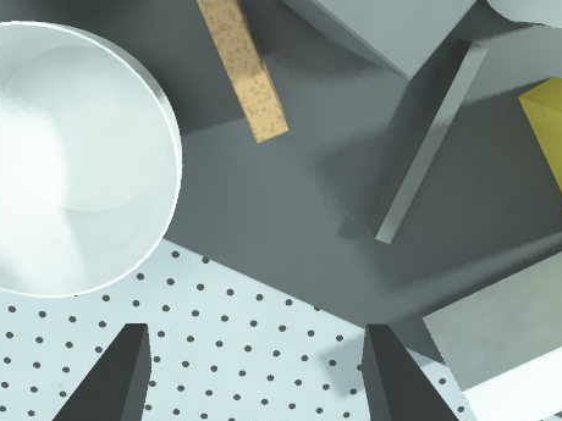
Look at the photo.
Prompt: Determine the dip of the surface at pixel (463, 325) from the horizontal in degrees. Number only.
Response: 90

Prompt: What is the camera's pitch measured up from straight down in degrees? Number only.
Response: 20

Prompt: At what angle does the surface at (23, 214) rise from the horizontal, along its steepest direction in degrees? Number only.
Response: 74

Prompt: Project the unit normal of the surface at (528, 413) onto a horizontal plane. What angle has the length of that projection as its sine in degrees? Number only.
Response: 0

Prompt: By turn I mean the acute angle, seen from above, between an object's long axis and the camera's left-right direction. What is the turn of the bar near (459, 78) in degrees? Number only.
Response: 67

